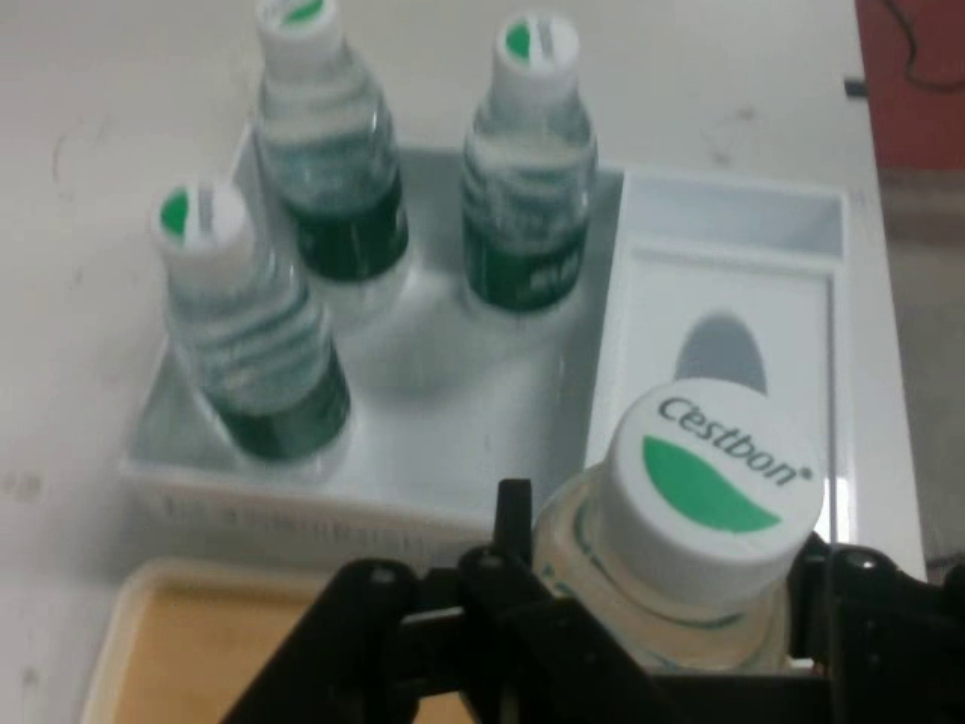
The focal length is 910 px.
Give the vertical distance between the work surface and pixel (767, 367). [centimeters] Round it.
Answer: Its height is 8 cm.
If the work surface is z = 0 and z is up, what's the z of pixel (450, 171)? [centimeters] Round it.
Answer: It's 6 cm up.
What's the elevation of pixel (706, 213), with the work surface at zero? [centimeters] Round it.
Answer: Its height is 6 cm.
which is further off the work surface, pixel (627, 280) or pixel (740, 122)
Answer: Pixel (627, 280) is higher.
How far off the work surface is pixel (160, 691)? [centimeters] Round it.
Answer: It's 0 cm up.
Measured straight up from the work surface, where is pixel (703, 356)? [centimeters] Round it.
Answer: It's 8 cm up.
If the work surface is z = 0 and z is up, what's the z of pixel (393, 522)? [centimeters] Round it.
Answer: Its height is 6 cm.
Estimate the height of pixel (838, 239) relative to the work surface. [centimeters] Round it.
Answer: Its height is 7 cm.
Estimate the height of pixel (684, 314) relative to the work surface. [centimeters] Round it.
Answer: It's 8 cm up.
